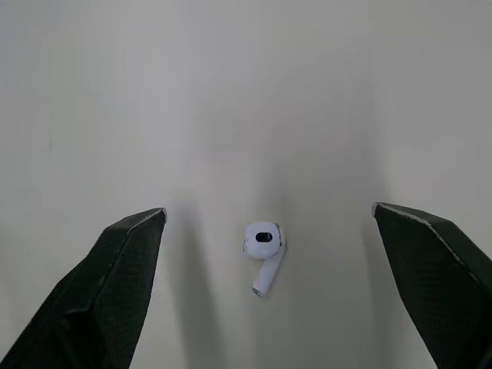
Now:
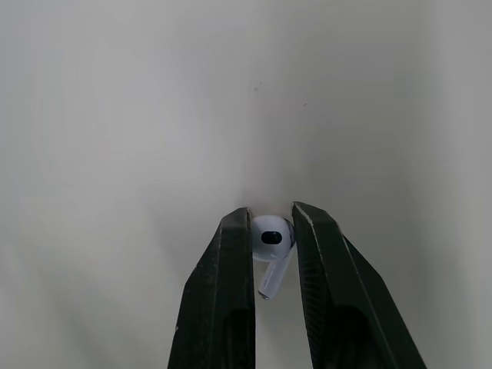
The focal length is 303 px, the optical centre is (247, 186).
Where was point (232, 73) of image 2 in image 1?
[272, 85]
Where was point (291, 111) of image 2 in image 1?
[315, 127]
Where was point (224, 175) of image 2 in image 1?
[245, 172]
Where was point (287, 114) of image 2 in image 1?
[311, 129]
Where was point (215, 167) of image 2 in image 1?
[238, 162]
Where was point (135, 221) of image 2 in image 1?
[148, 201]
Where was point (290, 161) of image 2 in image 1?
[307, 169]
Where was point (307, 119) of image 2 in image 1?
[327, 136]
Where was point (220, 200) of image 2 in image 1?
[235, 194]
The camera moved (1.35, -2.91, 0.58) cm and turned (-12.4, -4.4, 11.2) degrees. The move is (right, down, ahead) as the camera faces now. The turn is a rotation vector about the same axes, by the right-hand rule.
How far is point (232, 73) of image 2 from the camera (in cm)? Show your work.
Match in image 1: (272, 85)
Lens distortion: small
Without the rotation = (272, 85) rotated by (12.4, 4.4, -11.2) degrees = (270, -1)
Disparity in y = -1 - 73 = -74 px
Pixels from centre = -1 - 186 = -187 px
Depth = (focal length * move down - pixels from centre * move ahead) / disparity = (303 * (-2.91) - (-187) * 0.58) / (-74) = (-881.73 - (-108.46)) / (-74) = -773.27 / (-74) = 10.4 cm
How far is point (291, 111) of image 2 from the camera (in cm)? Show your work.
Match in image 1: (315, 127)
Lens distortion: small
Without the rotation = (315, 127) rotated by (12.4, 4.4, -11.2) degrees = (325, 37)
Disparity in y = 37 - 111 = -74 px
Pixels from centre = 37 - 186 = -149 px
Depth = (focal length * move down - pixels from centre * move ahead) / disparity = (303 * (-2.91) - (-149) * 0.58) / (-74) = (-881.73 - (-86.42)) / (-74) = -795.31 / (-74) = 10.7 cm
